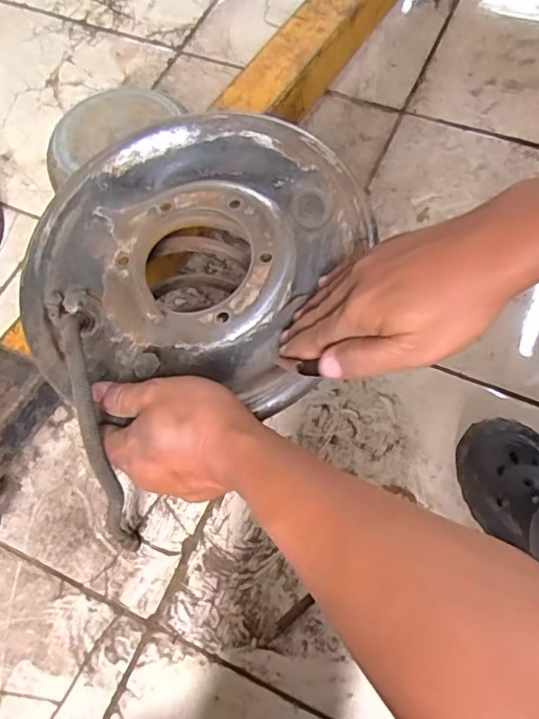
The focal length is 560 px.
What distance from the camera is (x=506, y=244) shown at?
27.6 cm

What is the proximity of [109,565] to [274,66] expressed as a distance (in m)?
0.618

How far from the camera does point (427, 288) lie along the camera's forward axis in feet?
0.945

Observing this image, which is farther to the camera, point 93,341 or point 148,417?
point 93,341

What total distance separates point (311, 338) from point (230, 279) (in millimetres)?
209

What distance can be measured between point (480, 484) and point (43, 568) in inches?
19.14

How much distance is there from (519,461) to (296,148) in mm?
394

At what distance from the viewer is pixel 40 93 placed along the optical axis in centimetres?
91.3

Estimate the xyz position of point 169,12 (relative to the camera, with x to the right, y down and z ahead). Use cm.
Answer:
(-17.6, -60.9, 98.5)

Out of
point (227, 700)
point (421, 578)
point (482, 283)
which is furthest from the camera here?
point (227, 700)

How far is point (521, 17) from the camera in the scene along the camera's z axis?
0.972m

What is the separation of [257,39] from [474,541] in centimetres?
95.0

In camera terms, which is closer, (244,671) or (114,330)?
(114,330)

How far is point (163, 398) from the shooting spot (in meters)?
0.342

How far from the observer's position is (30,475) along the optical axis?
2.173 feet

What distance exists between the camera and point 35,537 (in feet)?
2.073

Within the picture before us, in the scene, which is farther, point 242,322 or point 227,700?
point 227,700

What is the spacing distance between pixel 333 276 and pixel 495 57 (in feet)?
2.527

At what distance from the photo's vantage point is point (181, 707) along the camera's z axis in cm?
55.7

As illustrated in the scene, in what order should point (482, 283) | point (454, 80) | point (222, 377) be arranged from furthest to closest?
point (454, 80) > point (222, 377) > point (482, 283)

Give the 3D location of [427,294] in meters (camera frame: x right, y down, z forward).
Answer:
(0.081, -0.033, 0.288)

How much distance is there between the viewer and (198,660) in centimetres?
57.6

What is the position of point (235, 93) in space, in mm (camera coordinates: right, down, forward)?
(-41, -320, 674)
